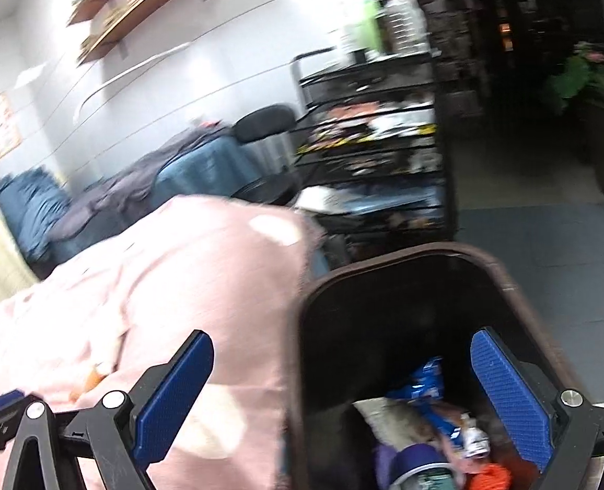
Input: From the camera, how far is the bin near (x=441, y=253) (millimeters)?
Output: ~313 mm
Input: Given point (x=200, y=164) and point (x=524, y=204), return the one farther from the camera.
Output: point (x=524, y=204)
Input: For this photo, is point (x=597, y=304) or point (x=204, y=33) closer to the camera?
Output: point (x=597, y=304)
Input: Depth reading at point (x=142, y=25) (millimeters)?
Output: ~1293 mm
